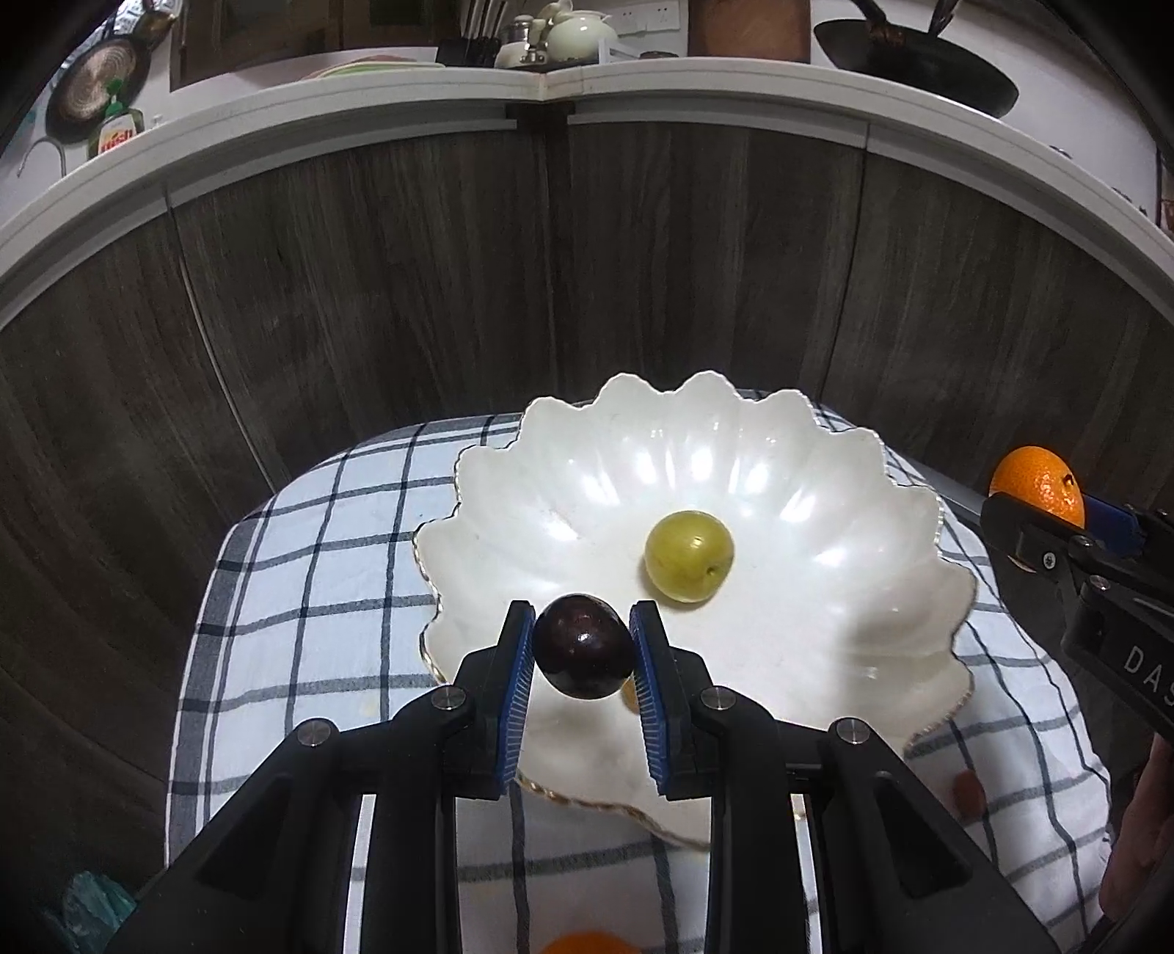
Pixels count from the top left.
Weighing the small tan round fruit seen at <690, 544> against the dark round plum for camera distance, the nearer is the dark round plum.
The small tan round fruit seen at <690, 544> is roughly 0.047 metres across.
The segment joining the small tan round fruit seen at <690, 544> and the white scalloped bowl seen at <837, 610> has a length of 0.106 metres.
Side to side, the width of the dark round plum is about 0.024 metres.
